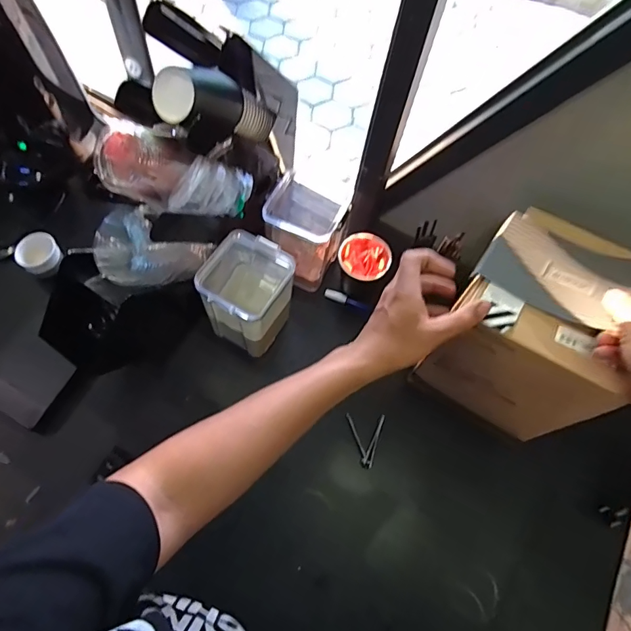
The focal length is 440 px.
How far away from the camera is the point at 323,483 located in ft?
2.084

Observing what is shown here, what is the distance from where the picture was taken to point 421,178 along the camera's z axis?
648mm

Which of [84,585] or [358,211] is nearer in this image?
[84,585]

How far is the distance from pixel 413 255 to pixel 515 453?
15.43 inches

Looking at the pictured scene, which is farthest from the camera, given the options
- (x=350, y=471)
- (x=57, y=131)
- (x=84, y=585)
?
(x=57, y=131)

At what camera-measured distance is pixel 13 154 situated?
774mm

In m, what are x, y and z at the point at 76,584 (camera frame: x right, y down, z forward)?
(-0.144, 0.161, 0.247)

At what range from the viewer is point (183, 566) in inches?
20.28

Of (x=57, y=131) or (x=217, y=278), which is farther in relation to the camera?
(x=57, y=131)

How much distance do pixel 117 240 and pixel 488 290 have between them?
443mm

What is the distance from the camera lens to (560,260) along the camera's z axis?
20.15 inches

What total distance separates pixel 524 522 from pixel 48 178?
3.268 ft

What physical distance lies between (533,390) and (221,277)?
428 millimetres

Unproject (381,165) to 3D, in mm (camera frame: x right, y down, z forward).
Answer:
(88, -212, 632)

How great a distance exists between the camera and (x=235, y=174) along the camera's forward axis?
544mm

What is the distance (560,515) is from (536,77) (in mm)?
548

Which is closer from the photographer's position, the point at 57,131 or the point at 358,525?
the point at 358,525

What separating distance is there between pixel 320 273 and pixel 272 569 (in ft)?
1.422

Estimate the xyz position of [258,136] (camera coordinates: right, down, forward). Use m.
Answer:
(-0.077, -0.235, 0.565)

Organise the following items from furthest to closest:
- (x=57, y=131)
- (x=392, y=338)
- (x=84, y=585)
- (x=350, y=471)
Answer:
1. (x=57, y=131)
2. (x=350, y=471)
3. (x=392, y=338)
4. (x=84, y=585)

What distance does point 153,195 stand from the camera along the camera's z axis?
49.9 centimetres

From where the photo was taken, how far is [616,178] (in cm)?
69.4

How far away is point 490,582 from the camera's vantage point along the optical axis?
0.602 m
